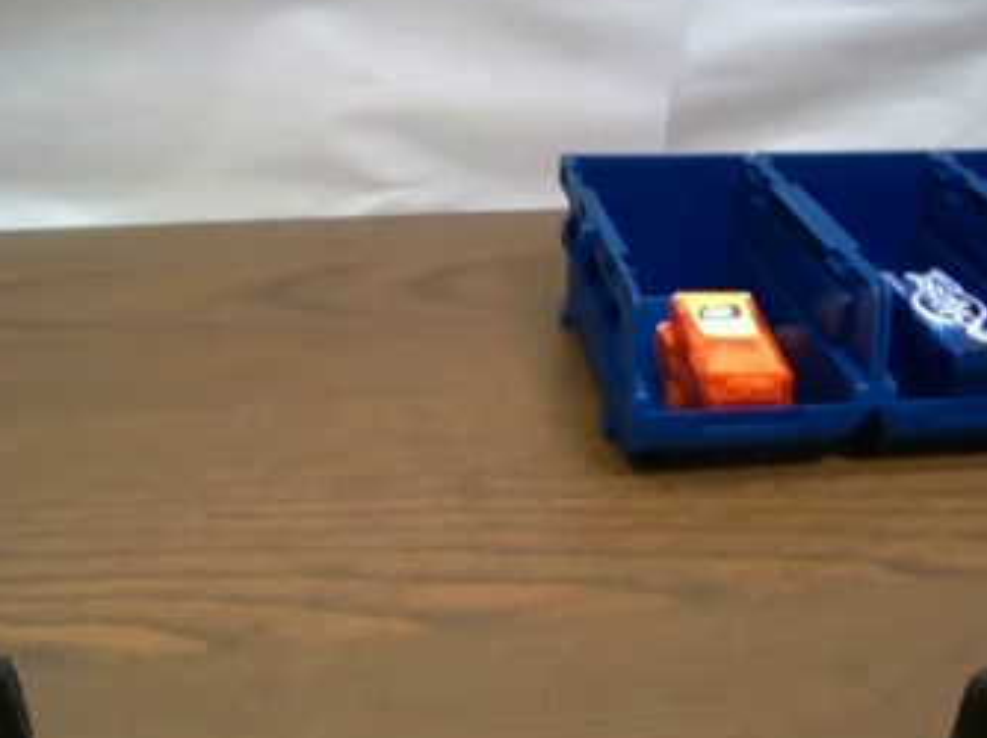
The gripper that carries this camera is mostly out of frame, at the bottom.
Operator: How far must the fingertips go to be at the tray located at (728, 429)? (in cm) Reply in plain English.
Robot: Something like 29.8 centimeters.
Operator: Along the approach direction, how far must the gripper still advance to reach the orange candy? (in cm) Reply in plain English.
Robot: Looks like 29.4 centimeters.
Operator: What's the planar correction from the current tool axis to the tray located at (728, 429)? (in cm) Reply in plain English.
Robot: It's 8.5 centimeters right and 11.4 centimeters down in the gripper's frame.
